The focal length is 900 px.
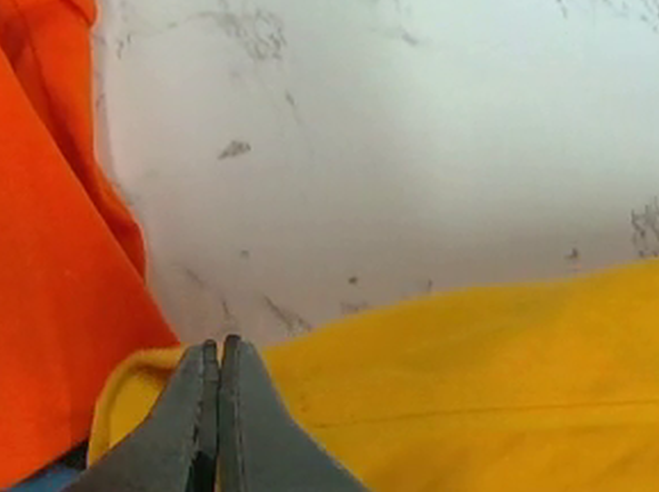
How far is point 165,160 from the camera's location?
0.31 metres

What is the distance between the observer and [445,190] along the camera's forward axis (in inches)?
12.85

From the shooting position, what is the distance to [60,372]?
26.1cm

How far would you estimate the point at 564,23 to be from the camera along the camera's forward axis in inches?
13.40

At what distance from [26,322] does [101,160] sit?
0.08 metres

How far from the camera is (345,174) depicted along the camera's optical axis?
322 millimetres

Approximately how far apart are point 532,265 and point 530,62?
7.5cm

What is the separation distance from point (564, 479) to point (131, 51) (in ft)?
0.66

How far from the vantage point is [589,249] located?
13.05 inches

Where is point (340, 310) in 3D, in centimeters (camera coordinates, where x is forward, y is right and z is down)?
(31.6, 0.3, 2.3)

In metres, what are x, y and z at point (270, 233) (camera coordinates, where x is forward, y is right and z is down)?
(0.316, -0.021, -0.004)

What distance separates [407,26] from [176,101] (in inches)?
3.49

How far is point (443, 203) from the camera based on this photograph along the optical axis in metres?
0.33

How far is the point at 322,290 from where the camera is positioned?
1.037ft

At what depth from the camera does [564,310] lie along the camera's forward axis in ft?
0.77

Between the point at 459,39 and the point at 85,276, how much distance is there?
16.3 centimetres

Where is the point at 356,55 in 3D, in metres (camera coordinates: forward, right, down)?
(0.328, 0.009, -0.069)

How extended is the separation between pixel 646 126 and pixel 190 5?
172mm
